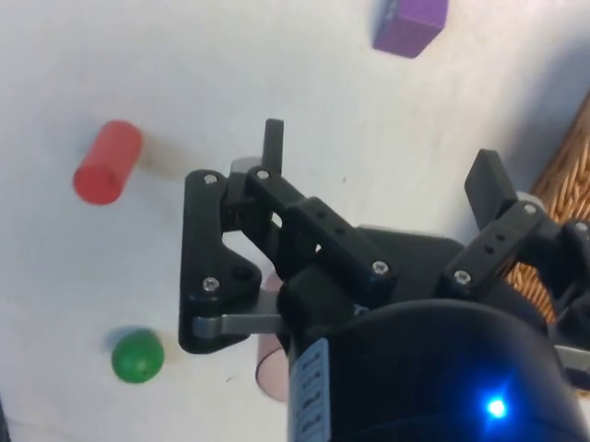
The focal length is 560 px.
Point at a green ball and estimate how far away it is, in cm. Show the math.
Pixel: (138, 354)
Edges: (126, 336), (148, 379)
Size in the image = √((148 − 126)² + (379 − 336)²) = 48 px
Real size ≈ 4.2 cm
Distance = focal length × real size ÷ size in the image = 560 × 4.2 ÷ 48 = 49.0 cm
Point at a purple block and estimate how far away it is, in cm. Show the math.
Pixel: (412, 22)
Edges: (384, 16), (439, 32)
Size in the image = √((439 − 384)² + (32 − 16)²) = 57 px
Real size ≈ 3.3 cm
Distance = focal length × real size ÷ size in the image = 560 × 3.3 ÷ 57 = 32.4 cm
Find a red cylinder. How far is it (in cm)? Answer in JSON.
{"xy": [103, 172], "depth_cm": 33.3}
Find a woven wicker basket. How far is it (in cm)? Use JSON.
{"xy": [562, 188], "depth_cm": 34.3}
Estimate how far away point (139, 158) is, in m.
0.398
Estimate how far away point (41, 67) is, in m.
0.358
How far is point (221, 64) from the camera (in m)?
0.358
